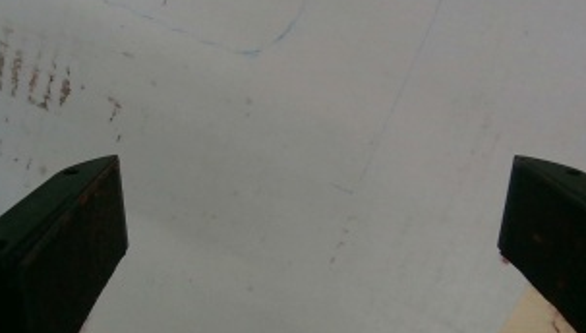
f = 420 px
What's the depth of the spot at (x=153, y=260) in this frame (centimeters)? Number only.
27
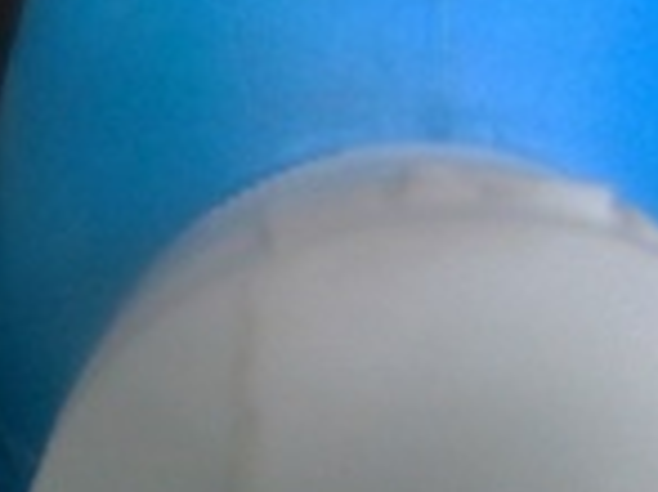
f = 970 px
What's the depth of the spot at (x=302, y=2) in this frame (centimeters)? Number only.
7
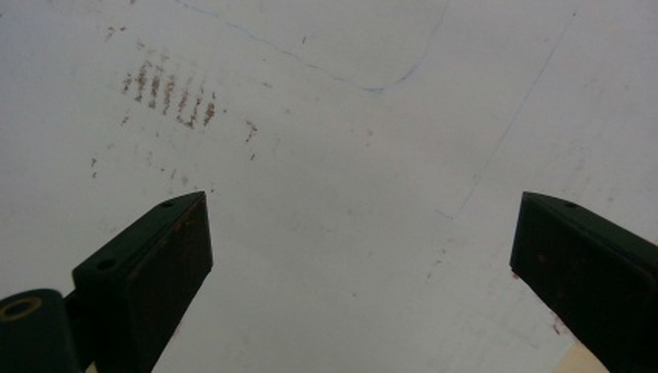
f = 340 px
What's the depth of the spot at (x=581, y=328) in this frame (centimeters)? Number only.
7
